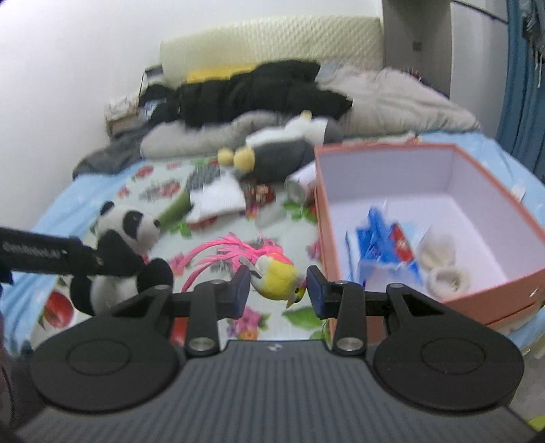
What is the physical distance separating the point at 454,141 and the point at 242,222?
0.75 m

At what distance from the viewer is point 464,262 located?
12.64 inches

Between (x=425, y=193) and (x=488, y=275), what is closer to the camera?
(x=488, y=275)

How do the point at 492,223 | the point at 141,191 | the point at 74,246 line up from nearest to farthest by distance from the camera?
1. the point at 74,246
2. the point at 492,223
3. the point at 141,191

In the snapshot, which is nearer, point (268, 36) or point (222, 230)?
point (222, 230)

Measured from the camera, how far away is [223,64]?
1741 mm

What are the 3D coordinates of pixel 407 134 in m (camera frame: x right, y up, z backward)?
(0.440, 0.260, -0.736)

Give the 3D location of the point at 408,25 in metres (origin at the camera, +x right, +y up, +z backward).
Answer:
(1.123, 1.582, -1.474)

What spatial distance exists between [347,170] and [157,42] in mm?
2158

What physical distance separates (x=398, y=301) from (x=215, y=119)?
85.6 cm

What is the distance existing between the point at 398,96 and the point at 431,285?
887mm

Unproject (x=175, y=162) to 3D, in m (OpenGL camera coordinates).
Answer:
(-0.319, 0.162, -0.753)

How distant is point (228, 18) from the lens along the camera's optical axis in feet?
5.20

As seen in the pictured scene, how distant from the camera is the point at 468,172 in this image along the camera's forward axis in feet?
1.22

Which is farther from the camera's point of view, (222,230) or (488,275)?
(222,230)

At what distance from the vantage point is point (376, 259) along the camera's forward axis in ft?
0.96

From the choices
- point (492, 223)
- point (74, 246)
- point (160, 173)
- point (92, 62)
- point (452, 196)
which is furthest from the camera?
point (92, 62)

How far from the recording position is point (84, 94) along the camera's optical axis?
4.292ft

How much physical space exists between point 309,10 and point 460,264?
208.9 cm

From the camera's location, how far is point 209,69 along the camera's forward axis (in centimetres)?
173.9

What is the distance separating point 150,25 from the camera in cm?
153.2

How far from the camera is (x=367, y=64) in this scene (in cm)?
170.2

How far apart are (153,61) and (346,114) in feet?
6.37
